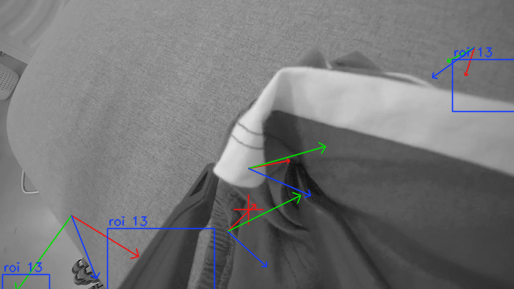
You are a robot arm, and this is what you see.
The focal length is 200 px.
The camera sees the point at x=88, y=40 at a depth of 25 cm.
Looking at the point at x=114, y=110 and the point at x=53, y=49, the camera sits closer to the point at x=114, y=110.
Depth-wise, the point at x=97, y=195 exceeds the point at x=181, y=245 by 12 cm.
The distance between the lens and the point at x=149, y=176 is 16 cm.
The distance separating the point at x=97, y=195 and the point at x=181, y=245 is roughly 17 cm.
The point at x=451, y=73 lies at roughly 11 cm from the camera.
